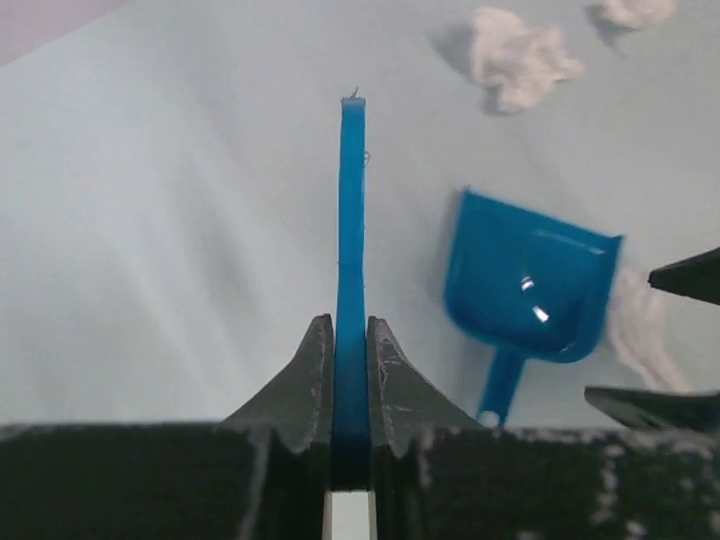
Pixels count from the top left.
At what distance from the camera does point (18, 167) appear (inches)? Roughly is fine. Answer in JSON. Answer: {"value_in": 16}
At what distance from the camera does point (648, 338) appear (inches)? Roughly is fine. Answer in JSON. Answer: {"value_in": 15}
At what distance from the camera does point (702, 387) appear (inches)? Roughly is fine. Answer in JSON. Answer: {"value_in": 15}
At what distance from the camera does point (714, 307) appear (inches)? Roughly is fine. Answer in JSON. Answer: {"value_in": 15}
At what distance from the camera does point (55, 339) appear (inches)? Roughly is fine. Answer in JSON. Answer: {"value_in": 15}
